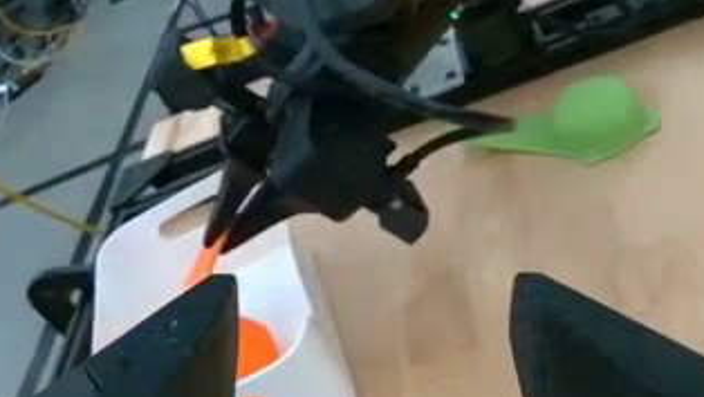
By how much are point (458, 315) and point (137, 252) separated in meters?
0.220

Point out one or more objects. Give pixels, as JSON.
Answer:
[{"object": "orange cup", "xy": [249, 342]}]

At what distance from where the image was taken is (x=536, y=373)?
97mm

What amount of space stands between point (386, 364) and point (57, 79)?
12.081 feet

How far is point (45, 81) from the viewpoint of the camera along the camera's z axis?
3782mm

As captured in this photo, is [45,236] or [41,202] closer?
[45,236]

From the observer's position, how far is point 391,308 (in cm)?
46.4

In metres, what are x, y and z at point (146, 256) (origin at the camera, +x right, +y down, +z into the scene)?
(-0.141, 0.040, 0.491)

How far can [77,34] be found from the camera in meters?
4.115

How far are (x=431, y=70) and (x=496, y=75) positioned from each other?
57 millimetres

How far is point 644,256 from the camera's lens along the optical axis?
1.346 ft

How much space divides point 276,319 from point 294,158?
0.603ft

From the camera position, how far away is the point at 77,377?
72 millimetres

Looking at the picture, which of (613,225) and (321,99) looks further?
(613,225)

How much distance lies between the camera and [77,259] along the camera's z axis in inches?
91.05

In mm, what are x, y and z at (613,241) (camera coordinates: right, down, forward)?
(149, 24, 427)

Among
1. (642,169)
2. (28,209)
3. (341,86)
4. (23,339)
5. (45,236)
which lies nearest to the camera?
(341,86)

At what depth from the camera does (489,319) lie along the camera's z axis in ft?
1.392
